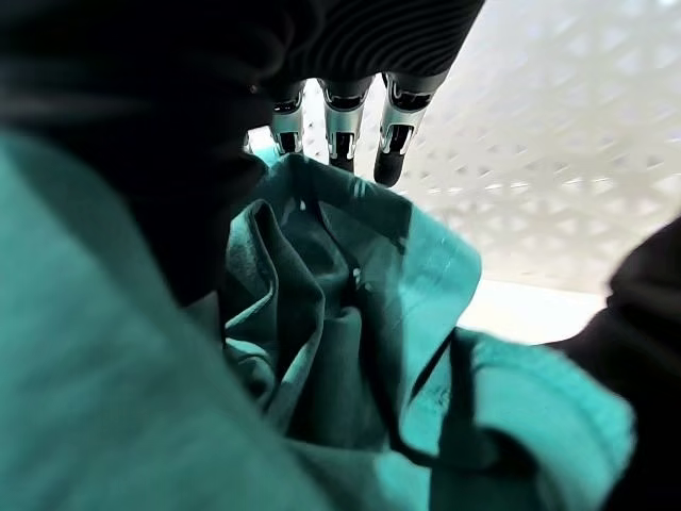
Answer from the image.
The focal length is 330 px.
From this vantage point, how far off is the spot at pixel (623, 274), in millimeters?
The camera is 124 mm from the spot at pixel (623, 274).
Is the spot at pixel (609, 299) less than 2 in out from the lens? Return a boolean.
False
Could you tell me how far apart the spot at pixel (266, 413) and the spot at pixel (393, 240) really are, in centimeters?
I'd say 7.6 cm.
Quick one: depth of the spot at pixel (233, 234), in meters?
Its depth is about 0.112 m.
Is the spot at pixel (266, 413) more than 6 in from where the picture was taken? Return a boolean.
False
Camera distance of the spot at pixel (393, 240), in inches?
The camera is 5.1 in from the spot at pixel (393, 240).
